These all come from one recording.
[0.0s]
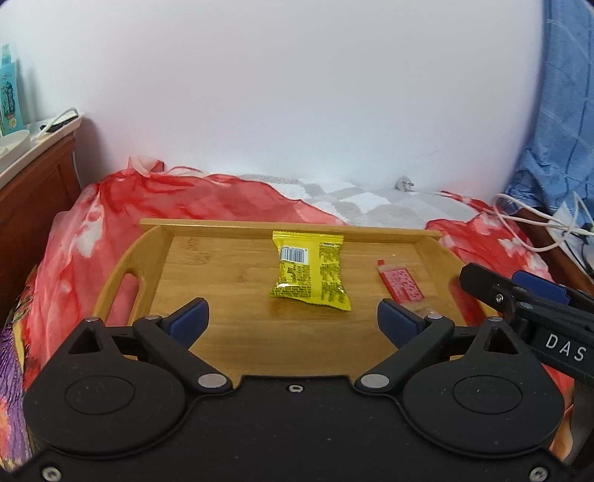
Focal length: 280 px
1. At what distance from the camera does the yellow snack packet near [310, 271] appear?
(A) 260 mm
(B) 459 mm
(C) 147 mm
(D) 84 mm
(A)
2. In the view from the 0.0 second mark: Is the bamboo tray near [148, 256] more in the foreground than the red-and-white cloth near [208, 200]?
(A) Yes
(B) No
(A)
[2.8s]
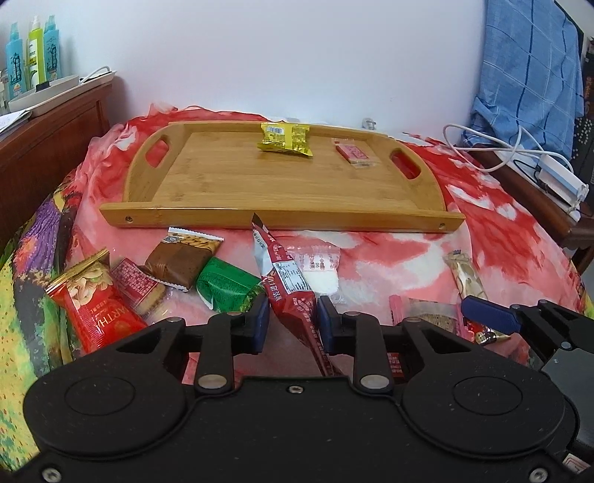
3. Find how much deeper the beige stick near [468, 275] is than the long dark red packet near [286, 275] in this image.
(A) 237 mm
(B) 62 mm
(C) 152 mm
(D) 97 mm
(B)
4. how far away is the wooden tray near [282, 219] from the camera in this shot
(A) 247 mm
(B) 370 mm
(A)
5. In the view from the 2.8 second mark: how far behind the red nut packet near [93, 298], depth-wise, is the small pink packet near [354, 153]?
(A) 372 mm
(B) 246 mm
(B)
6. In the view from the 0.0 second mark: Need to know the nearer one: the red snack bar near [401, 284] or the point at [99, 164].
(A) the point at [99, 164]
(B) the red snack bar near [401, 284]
(B)
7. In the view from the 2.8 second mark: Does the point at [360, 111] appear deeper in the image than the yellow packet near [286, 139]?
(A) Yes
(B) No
(A)
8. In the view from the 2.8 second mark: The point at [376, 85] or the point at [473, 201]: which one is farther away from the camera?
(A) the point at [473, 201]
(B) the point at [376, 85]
(B)
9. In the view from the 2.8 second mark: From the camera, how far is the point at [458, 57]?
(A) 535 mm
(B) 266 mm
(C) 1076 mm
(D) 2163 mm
(A)
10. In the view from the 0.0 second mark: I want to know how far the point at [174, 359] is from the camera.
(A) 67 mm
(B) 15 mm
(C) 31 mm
(A)
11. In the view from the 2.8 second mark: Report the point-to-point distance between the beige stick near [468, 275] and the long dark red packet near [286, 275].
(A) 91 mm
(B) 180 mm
(B)
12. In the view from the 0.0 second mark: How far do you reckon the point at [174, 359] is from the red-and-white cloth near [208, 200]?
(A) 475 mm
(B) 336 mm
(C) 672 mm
(B)
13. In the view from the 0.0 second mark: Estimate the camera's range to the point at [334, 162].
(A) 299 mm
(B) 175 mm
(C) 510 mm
(C)
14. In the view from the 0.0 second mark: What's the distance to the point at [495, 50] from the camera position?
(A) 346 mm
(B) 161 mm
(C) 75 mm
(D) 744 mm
(A)
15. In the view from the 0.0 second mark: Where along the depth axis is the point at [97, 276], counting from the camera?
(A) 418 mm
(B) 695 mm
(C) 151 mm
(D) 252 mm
(D)
